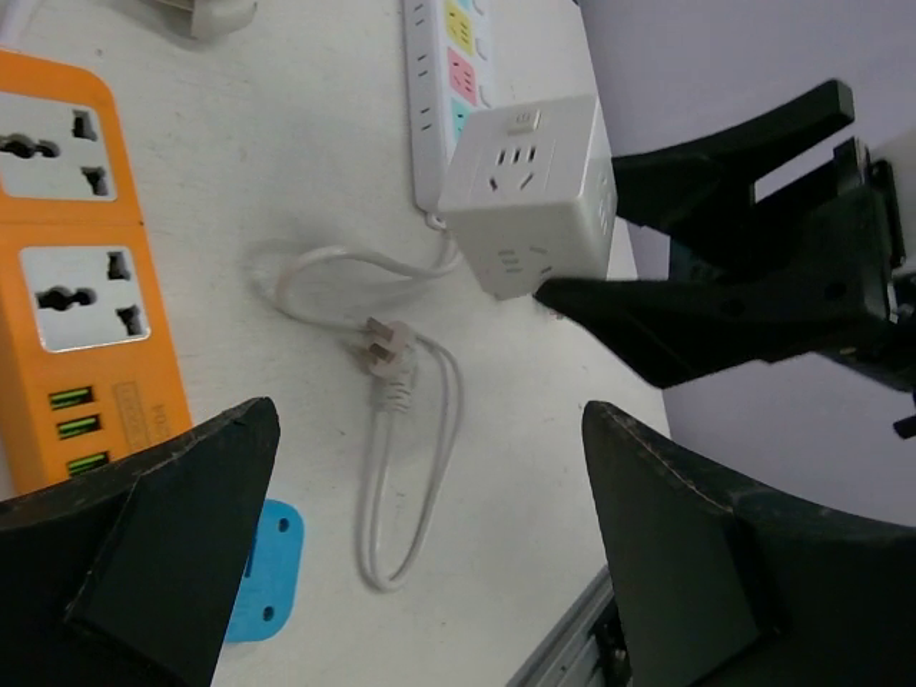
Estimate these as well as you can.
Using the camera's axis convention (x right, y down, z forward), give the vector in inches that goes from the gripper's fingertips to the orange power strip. (-4.3, -0.1, 1.3)
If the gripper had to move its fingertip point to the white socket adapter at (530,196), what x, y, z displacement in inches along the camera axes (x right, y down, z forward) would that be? (1.5, -2.9, 2.5)
